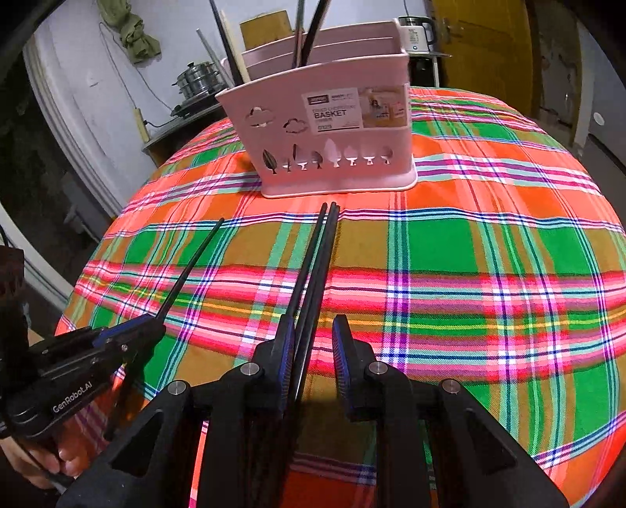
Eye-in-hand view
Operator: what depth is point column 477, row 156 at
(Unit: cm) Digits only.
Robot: 18.1
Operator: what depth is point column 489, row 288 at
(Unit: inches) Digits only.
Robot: 4.4
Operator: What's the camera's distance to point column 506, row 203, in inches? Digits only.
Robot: 5.5
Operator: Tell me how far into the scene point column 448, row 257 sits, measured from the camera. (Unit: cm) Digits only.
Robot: 13.2
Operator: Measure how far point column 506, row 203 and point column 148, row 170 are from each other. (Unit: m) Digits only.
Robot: 1.601
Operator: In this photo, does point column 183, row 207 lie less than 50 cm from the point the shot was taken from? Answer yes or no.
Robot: Yes.
